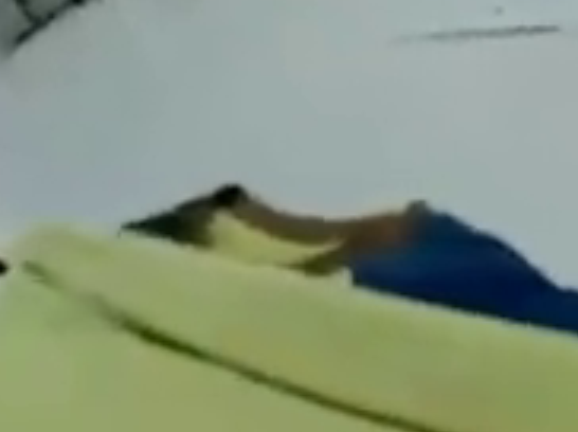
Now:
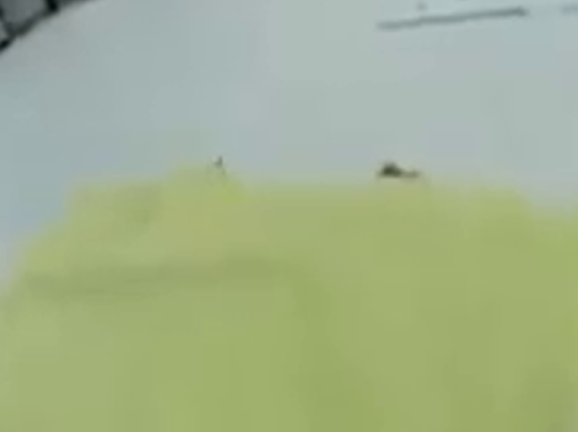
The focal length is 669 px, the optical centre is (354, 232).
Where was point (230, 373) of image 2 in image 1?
[243, 419]
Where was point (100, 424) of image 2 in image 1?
out of view
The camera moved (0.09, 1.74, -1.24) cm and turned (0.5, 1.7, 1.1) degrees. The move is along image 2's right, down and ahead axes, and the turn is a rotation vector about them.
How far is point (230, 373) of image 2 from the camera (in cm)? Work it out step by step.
In image 1: (243, 419)
Lens distortion: too large to triangulate
Depth by eye ≈ 24.1 cm
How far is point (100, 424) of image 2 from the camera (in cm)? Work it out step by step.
In image 1: out of view, so can't triangulate
Depth by eye ≈ 24.5 cm
